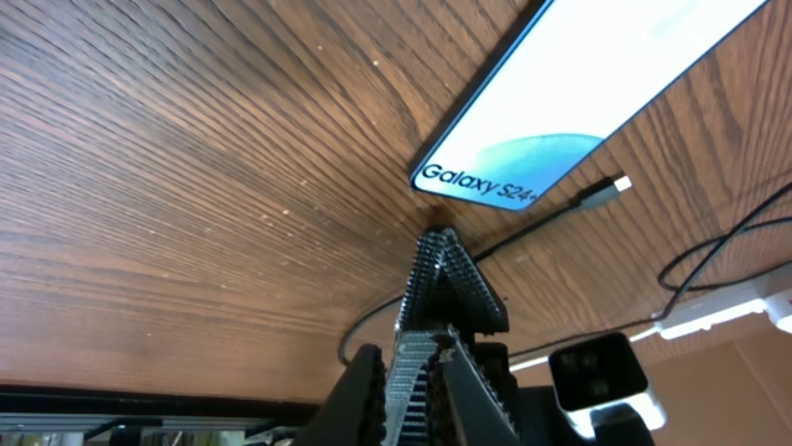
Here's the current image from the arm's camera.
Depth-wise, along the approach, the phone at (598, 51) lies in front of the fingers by 0.08 m.
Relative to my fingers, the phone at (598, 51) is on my right.
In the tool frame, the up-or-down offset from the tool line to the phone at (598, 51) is 0.06 m up.
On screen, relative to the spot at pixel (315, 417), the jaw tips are higher.
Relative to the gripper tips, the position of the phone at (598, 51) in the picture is higher.
